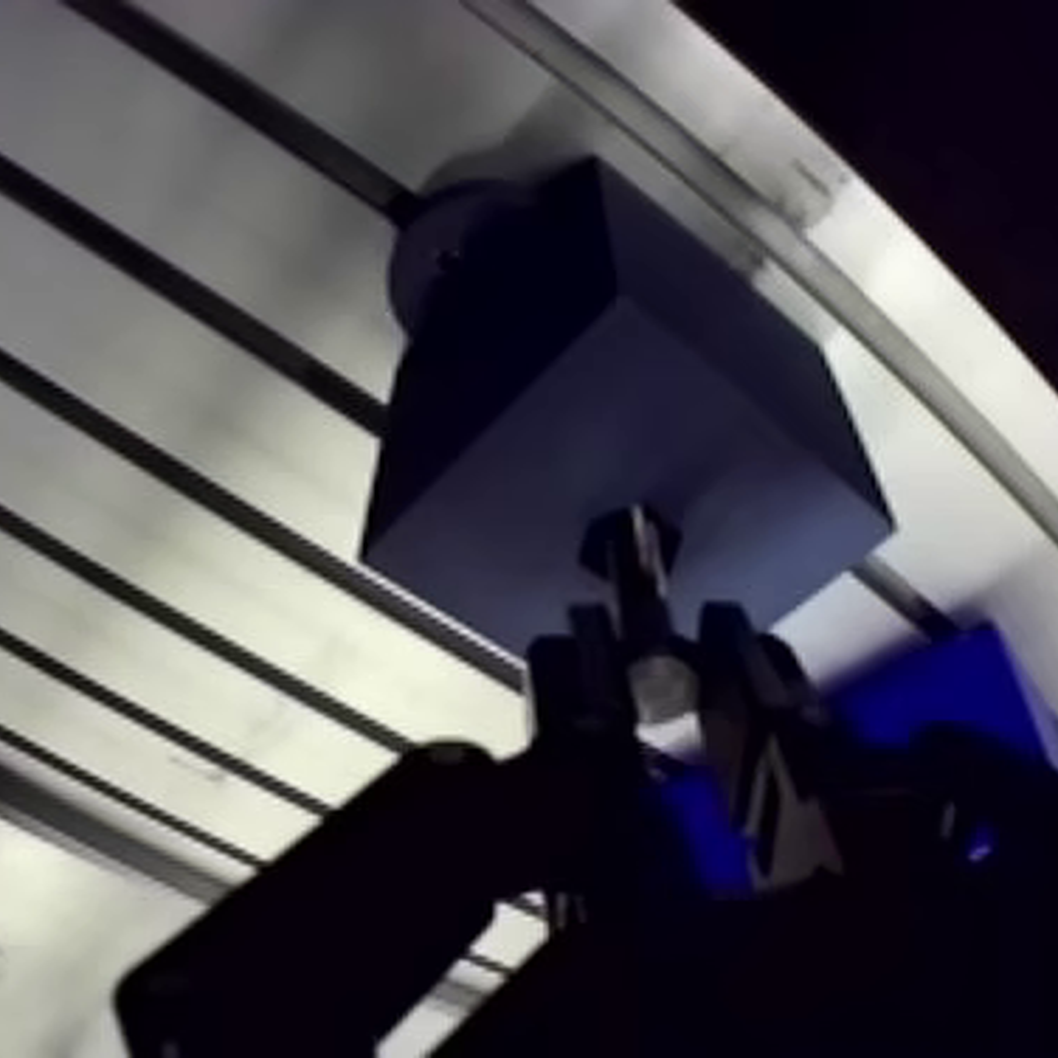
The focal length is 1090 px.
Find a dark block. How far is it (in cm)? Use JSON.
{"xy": [612, 386], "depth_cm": 17.9}
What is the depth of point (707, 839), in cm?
32.6
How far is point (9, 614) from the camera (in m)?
0.325
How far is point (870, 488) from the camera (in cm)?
19.8
